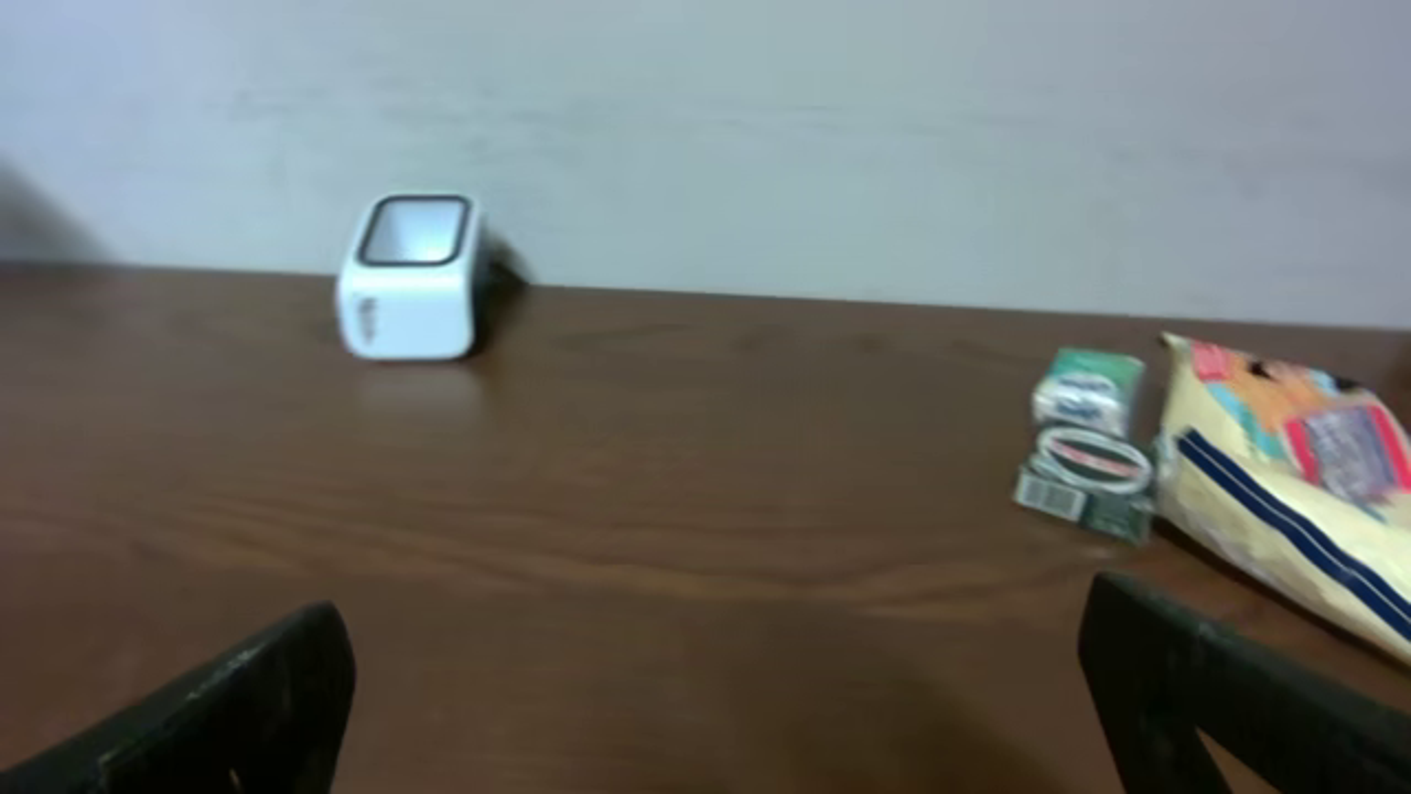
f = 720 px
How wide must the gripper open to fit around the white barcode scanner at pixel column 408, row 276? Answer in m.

0.092 m.

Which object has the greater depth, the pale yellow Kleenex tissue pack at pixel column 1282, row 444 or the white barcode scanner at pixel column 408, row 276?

The white barcode scanner.

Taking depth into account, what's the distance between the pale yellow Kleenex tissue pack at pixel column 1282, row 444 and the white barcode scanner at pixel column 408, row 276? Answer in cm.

51.9 cm.

